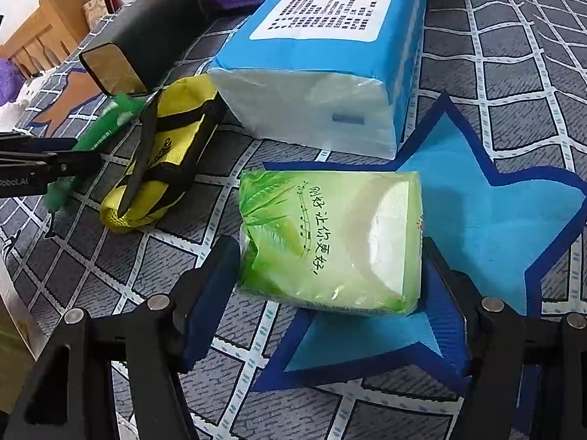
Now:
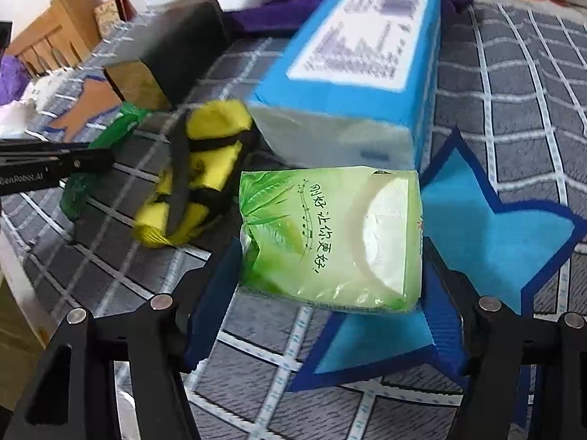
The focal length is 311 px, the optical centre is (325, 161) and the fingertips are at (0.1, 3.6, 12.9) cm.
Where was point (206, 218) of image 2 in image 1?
[165, 196]
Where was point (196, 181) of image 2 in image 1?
[160, 159]
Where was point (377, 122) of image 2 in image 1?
[346, 76]
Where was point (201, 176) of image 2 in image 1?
[166, 154]
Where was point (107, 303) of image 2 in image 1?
[78, 294]
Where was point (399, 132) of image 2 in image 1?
[372, 86]
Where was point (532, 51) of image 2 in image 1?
[527, 14]
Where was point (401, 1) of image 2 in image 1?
out of view
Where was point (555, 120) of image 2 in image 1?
[555, 80]
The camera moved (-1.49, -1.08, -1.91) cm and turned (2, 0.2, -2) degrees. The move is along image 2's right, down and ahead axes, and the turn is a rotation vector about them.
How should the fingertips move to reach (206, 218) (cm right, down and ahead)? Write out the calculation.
In image 1: (165, 196)
Lens distortion: too large to triangulate
Estimated depth ~ 15.8 cm
Right of the camera ~ -6.5 cm
Down from the camera ~ 3.1 cm
Offset = (right, down, depth) - fingertips = (-6.5, 3.1, 15.8) - (0.1, 3.6, 12.9) = (-6.6, -0.5, 2.9) cm
Would the fingertips close on that exact spot? no
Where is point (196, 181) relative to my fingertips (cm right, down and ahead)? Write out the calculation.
In image 1: (160, 159)
Lens distortion: too large to triangulate
Estimated depth ~ 17.2 cm
Right of the camera ~ -7.6 cm
Down from the camera ~ 1.2 cm
Offset = (right, down, depth) - fingertips = (-7.6, 1.2, 17.2) - (0.1, 3.6, 12.9) = (-7.7, -2.4, 4.3) cm
Would the fingertips close on that exact spot? no
